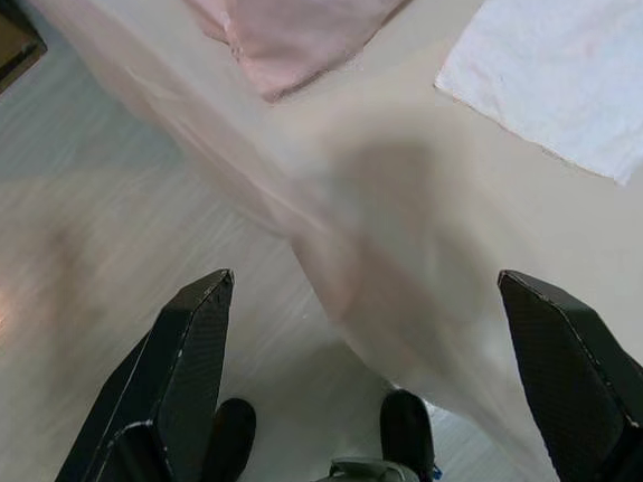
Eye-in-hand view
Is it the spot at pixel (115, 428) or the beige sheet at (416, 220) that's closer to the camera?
The spot at pixel (115, 428)
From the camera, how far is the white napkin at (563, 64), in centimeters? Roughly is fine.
Around 20 centimeters
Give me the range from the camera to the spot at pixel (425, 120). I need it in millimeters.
Around 204 millimeters
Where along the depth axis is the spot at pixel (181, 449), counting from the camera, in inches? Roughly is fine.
Around 3 inches
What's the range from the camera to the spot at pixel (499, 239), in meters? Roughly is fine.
Around 0.19 meters
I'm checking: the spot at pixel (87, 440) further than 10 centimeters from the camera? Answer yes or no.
No
